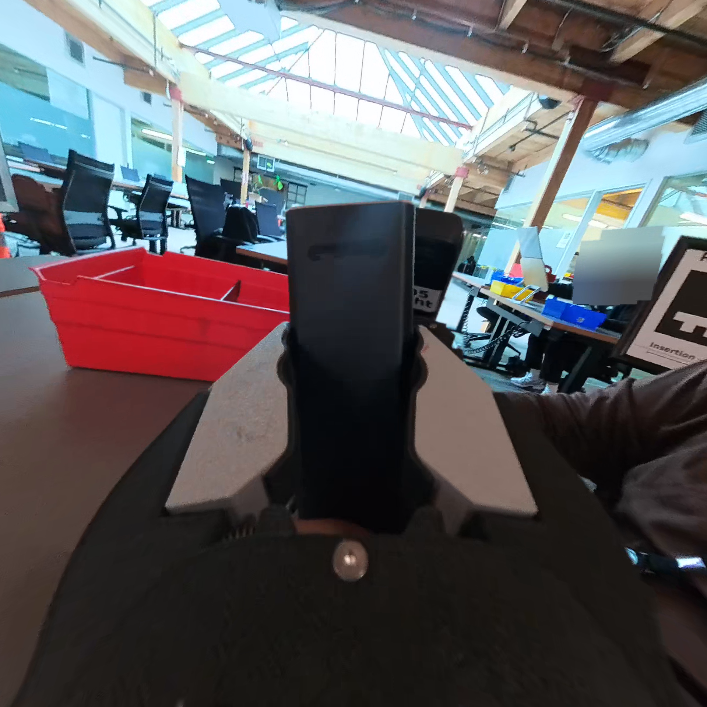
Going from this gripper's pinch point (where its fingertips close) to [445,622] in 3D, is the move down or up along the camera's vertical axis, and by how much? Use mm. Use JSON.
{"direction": "down", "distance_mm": 54}

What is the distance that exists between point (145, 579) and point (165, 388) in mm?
313

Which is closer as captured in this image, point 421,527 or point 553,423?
point 421,527

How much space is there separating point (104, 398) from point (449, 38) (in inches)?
182.36

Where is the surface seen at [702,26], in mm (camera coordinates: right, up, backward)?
(3171, 2974, -2696)

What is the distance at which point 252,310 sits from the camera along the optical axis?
30.6 centimetres

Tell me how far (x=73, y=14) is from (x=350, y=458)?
25.823 ft

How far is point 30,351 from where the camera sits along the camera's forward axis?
32.0 cm

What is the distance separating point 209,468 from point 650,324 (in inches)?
37.86

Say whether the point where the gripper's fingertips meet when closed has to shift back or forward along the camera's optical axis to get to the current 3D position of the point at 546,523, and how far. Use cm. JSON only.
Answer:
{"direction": "back", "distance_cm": 9.3}

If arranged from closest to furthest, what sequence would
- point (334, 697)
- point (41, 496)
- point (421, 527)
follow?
point (334, 697) < point (421, 527) < point (41, 496)

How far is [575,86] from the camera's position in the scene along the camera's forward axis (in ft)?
10.772

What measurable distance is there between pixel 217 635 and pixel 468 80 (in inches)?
260.69

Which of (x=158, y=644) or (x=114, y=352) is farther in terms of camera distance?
(x=114, y=352)

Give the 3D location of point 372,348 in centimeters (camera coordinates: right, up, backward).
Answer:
(0.7, 0.2, -11.7)

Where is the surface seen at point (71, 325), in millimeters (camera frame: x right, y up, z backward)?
(-275, 27, -289)

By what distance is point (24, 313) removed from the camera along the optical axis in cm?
38.9

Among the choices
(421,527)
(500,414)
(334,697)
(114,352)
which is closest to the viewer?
(334,697)

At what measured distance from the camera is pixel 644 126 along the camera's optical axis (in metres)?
3.066

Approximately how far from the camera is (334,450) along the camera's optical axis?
0.128m

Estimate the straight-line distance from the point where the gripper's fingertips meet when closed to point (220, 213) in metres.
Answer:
2.402

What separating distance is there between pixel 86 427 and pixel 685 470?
21.05 inches

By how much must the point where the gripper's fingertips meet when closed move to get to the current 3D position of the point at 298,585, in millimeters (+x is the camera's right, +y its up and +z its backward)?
(-8, -52, 105)

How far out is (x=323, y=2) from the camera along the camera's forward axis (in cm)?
309.4

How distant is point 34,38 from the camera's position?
439.3cm

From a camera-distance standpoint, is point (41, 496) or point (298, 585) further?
point (41, 496)

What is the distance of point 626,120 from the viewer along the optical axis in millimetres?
3185
